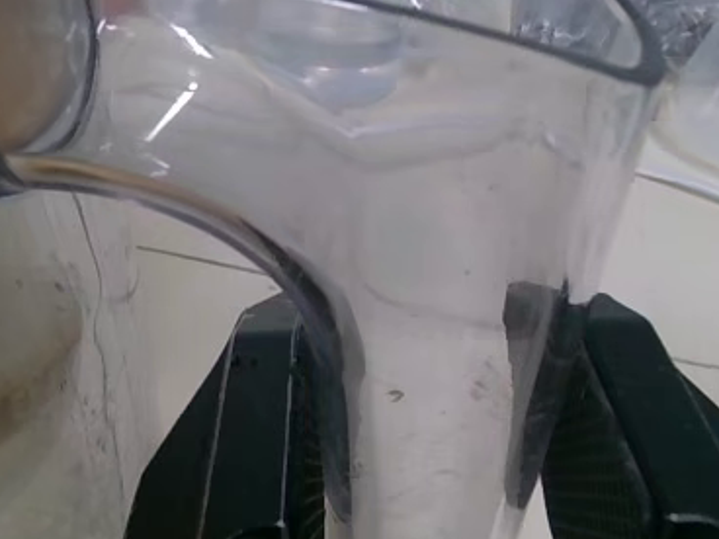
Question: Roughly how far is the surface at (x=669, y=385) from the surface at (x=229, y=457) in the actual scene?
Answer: About 0.041 metres

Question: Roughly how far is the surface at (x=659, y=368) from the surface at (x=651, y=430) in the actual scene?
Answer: About 0.009 metres

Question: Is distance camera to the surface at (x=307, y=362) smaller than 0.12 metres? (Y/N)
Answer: Y

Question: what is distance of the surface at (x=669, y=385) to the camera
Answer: About 0.073 metres

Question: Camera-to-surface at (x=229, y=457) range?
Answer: About 0.066 metres

